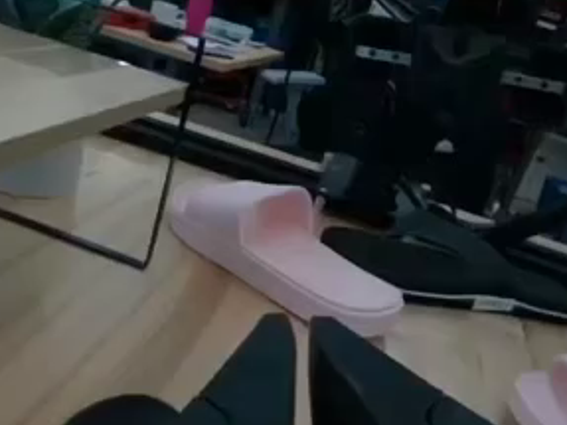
1. What's the distance to point (212,319) from the camera position, in m? Just the number.
0.454
2. How much larger is the depth of point (147,236) than that of point (10,301), in m? Just the number.
0.150
3. Let me check the distance from point (147,236) to point (407,105). I need it in m. Just the number.
0.318
4. how far between point (502,376) and point (212,319)
I need it in m. Just the number.
0.230
5. Find the distance between point (26,68) and the camera. I need it in m. Just the number.
0.368
6. Which is farther out, point (502,376) or point (407,105)?
point (407,105)
